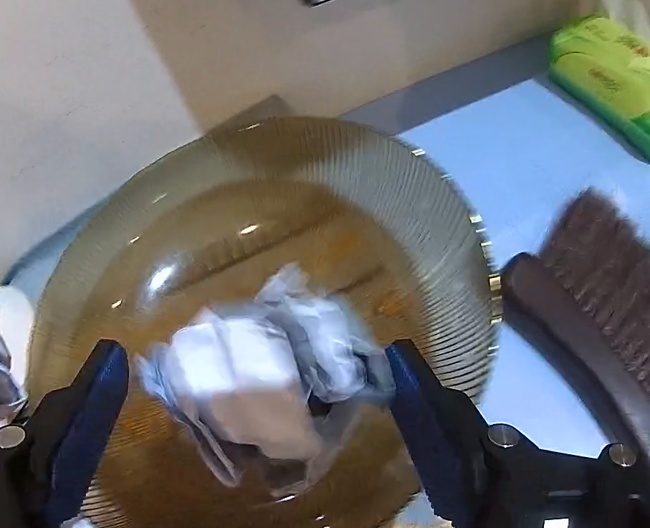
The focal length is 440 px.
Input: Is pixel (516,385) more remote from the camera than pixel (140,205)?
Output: No.
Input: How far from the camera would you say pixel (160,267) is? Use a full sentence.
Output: Pixel (160,267) lies at roughly 289 mm from the camera.
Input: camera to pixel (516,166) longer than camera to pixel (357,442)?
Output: Yes.
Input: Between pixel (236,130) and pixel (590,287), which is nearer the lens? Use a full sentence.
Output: Looking at pixel (590,287) and pixel (236,130), the camera sits closer to pixel (590,287).
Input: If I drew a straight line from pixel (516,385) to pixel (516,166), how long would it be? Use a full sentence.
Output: The distance of pixel (516,385) from pixel (516,166) is about 163 mm.
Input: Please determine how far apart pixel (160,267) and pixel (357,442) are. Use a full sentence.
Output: Going straight from pixel (160,267) to pixel (357,442) covers 176 mm.
